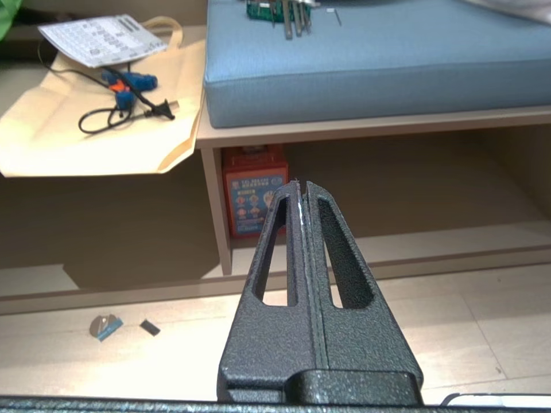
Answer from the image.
What is the distance between the camera and the red box near x=252, y=190? Measure in m. Leave out the unit. -> 0.799
What distance separates the red box near x=252, y=190 from the shoe shelf near x=417, y=244? Measure in m. Leave out the unit. -> 0.403
I'm trying to tell which is farther from the camera, the surface at x=169, y=57 or the surface at x=457, y=208. -> surface at x=457, y=208
Which is the more distant of the surface at x=189, y=378 and the shoe shelf near x=417, y=244? -> shoe shelf near x=417, y=244
